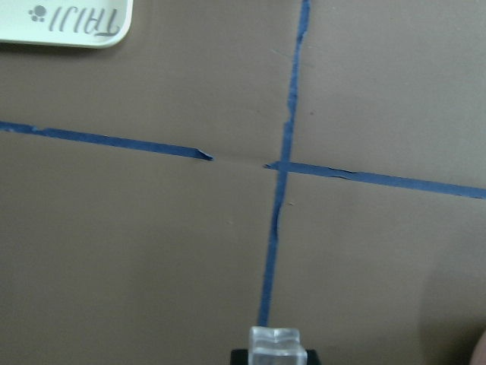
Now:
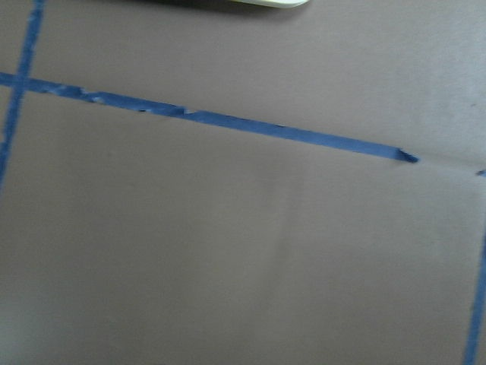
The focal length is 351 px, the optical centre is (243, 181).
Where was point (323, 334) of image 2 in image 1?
[138, 295]
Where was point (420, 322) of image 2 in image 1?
[215, 286]
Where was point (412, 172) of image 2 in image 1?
[209, 167]
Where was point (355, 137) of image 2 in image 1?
[163, 142]
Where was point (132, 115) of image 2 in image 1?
[0, 134]
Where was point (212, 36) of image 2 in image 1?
[56, 73]
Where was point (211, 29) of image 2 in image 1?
[55, 68]
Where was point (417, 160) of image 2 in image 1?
[212, 157]
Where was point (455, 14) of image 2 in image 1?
[244, 40]
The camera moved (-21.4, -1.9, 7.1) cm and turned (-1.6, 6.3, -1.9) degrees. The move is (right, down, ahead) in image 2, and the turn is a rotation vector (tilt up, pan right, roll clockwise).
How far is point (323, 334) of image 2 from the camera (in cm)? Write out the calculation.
In image 1: (138, 295)
Lens distortion: small
With the camera's turn undone = (138, 295) rotated by (1.6, -6.3, 1.9) degrees = (92, 284)
Shift in x = 92 - 323 = -231 px
Pixels from centre = 92 - 243 = -151 px
Depth = (focal length · move right - pixels from centre · move ahead) / shift = (351 · (-21.4) - (-151) · 7.1) / (-231) = (-7511.4 - (-1072.1)) / (-231) = -6439.3 / (-231) = 27.9 cm
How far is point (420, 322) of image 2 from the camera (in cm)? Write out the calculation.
In image 1: (215, 286)
Lens distortion: small
With the camera's turn undone = (215, 286) rotated by (1.6, -6.3, 1.9) degrees = (173, 275)
Shift in x = 173 - 420 = -247 px
Pixels from centre = 173 - 243 = -70 px
Depth = (focal length · move right - pixels from centre · move ahead) / shift = (351 · (-21.4) - (-70) · 7.1) / (-247) = (-7511.4 - (-497)) / (-247) = -7014.4 / (-247) = 28.4 cm
